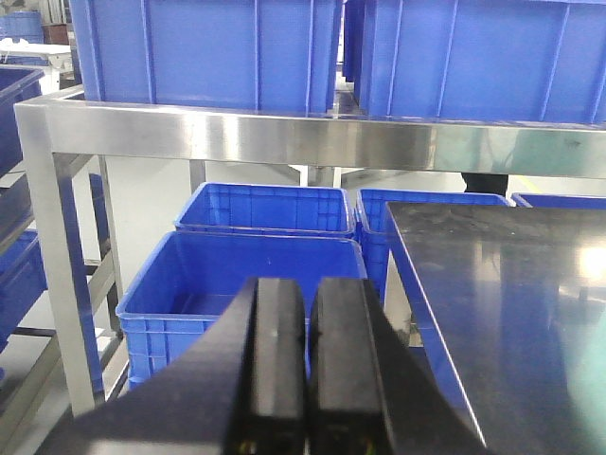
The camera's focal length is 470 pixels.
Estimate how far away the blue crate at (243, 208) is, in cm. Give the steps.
Real size: about 40.2 cm
Edges: (184, 206), (353, 213)
Size in the image = sqrt((353 - 184)^2 + (213 - 206)^2) = 169 px
Depth = focal length * real size / size in the image = 470 * 40.2 / 169 = 111.8 cm
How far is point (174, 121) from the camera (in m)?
0.556
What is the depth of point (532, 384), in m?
0.315
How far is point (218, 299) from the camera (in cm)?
101.8
